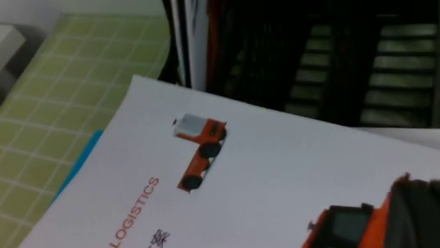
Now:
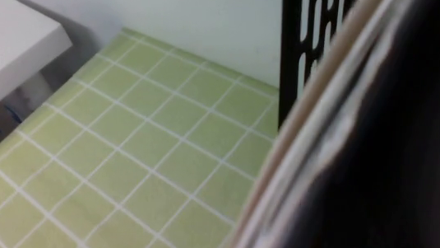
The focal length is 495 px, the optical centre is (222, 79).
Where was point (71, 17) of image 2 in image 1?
[20, 22]
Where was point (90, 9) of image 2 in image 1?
[31, 8]
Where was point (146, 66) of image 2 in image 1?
[86, 31]
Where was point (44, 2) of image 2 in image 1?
out of view
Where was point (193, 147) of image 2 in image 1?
[133, 65]
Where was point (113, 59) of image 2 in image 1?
[60, 35]
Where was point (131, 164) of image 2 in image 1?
[95, 87]
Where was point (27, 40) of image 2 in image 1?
out of view
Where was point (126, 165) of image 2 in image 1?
[92, 89]
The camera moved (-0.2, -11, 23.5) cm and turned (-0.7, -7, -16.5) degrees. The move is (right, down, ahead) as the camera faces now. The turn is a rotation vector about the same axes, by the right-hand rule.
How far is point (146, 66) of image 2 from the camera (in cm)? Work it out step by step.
In image 1: (86, 31)
Lens distortion: small
Corrected for the turn = (86, 31) rotated by (0.7, 7, 16.5) degrees = (168, -1)
Shift in y = -1 - 66 = -67 px
Pixels from centre = -1 - 79 = -80 px
Depth = (focal length × move down - pixels from centre × move ahead) / shift = (495 × (-11) - (-80) × 23.5) / (-67) = (-5445 - (-1880)) / (-67) = -3565 / (-67) = 53.2 cm
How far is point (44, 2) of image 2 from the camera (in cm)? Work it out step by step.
In image 1: out of view, so can't triangulate
Depth by eye ≈ 68.7 cm
